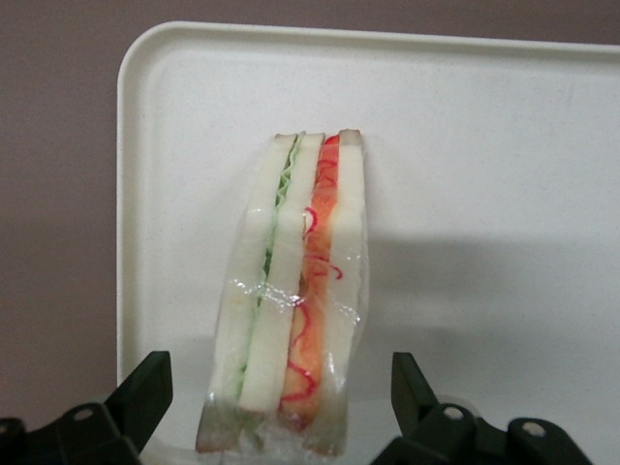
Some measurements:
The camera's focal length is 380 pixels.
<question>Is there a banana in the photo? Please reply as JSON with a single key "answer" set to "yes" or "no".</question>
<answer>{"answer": "no"}</answer>
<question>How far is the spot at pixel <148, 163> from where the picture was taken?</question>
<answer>about 8.3 inches</answer>
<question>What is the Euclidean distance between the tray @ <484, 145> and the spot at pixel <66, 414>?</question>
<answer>about 8.2 inches</answer>
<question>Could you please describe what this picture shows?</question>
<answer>A sandwich in clear plastic wrapping lies on an off-white tray with rounded corners, with two black gripper fingers reaching in from the bottom of the view.</answer>
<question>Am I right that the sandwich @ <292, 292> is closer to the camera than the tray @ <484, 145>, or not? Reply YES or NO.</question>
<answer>YES</answer>
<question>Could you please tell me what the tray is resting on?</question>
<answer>The tray is resting on a plain brownish surface.</answer>
